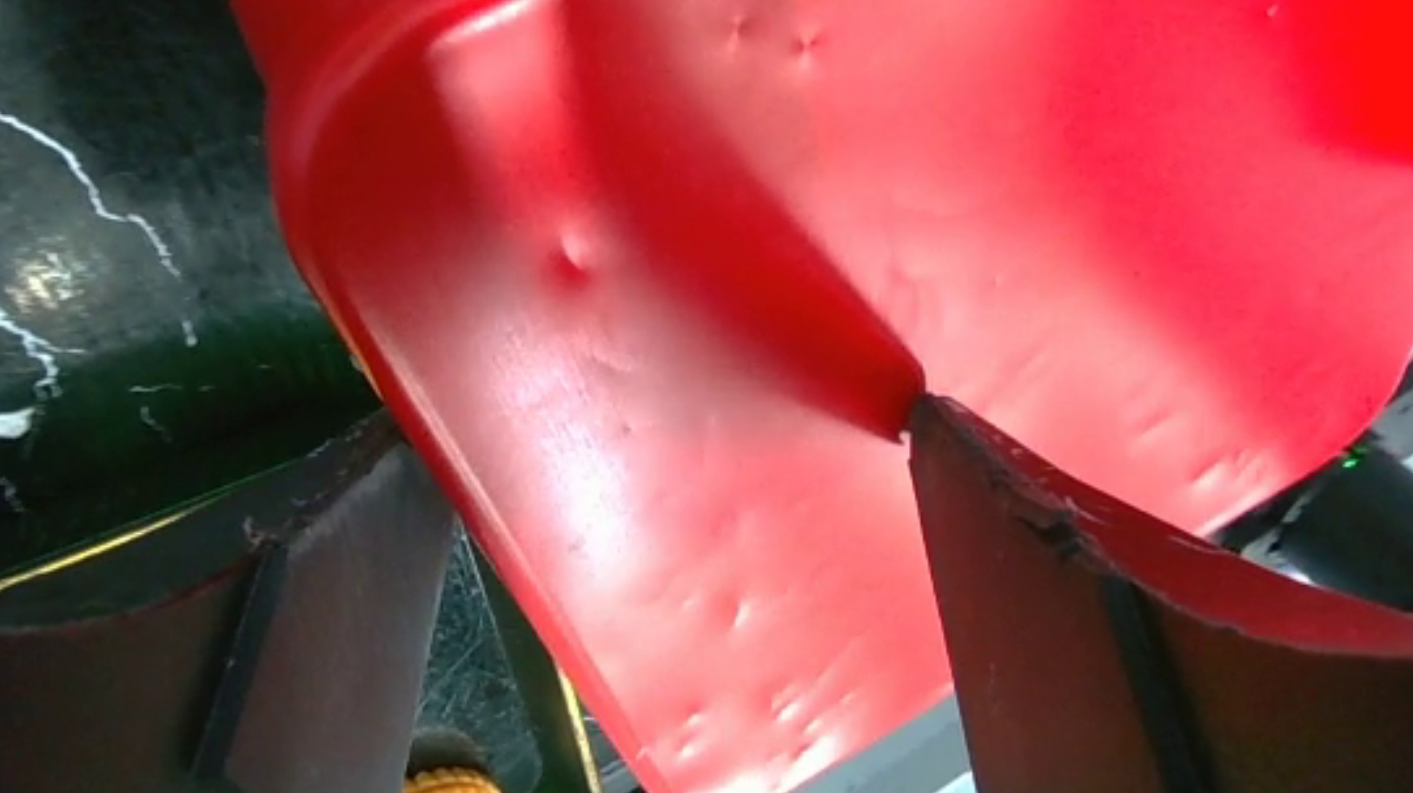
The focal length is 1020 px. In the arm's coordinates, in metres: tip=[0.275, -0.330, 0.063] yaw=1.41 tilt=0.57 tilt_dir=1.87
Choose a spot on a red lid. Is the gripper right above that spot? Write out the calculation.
Red lid: pixel (1031, 11)
Spot straight below the gripper: (694, 402)
Offset right in the image ~ 0.033 m
Offset up in the image ~ 0.060 m
Image right, in the arm's axes = (cos(yaw), sin(yaw)) = (cos(1.41), sin(1.41)) = (0.160, 0.987)
Image up, in the arm's axes = (-sin(yaw), cos(yaw)) = (-0.987, 0.160)
Move = offset right * image right + offset up * image up = 0.033 * (0.160, 0.987) + 0.060 * (-0.987, 0.160) = (-0.054, 0.042) m
Goal = tip + move = (0.275, -0.330) + (-0.054, 0.042) = (0.221, -0.288) m
Length of the move = sqrt((-0.054)**2 + 0.042**2) = 0.068 m
Lined up (within 0.02 m)? 0.068 >= 0.02, so no
